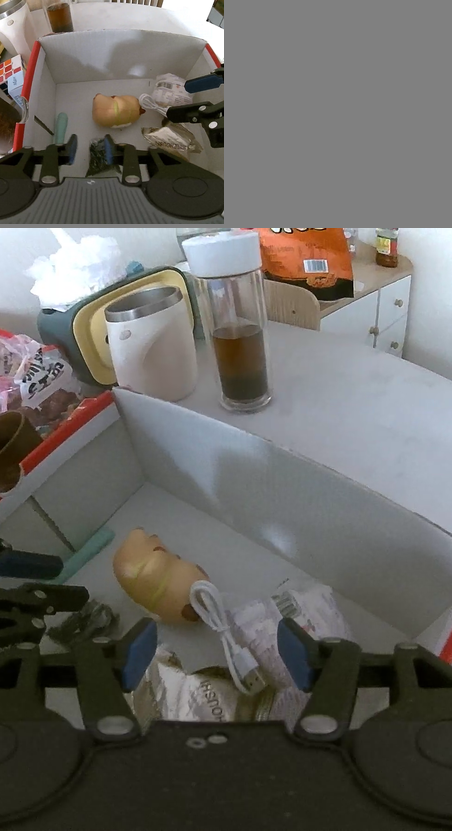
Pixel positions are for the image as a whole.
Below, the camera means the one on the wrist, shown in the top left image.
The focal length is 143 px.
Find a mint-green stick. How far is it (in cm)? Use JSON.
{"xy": [61, 127], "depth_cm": 22.1}
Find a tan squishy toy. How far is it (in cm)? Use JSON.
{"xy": [117, 111], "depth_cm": 18.5}
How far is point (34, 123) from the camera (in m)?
0.147
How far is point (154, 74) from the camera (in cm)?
25.2
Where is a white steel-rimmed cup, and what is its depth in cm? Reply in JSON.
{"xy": [10, 24], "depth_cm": 20.5}
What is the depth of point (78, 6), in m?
0.418
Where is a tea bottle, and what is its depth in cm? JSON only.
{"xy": [59, 9], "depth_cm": 24.6}
